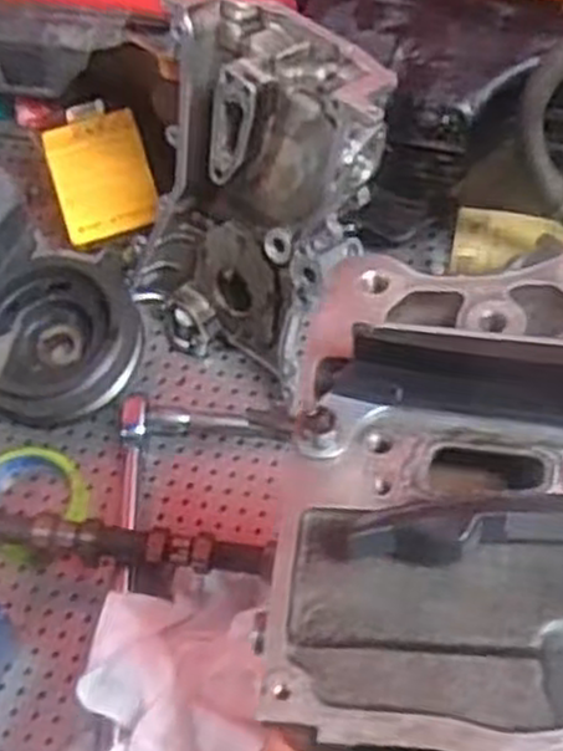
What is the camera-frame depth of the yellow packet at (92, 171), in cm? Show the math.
Edges: (83, 116), (119, 238)
Actual size across the line of sight ≈ 11.2 cm
Apparent size = √((119 − 83)² + (238 − 116)²) = 127 px
Focal length ≈ 930 px
Distance = focal length × actual size / apparent size = 930 × 11.2 / 127 = 82.0 cm
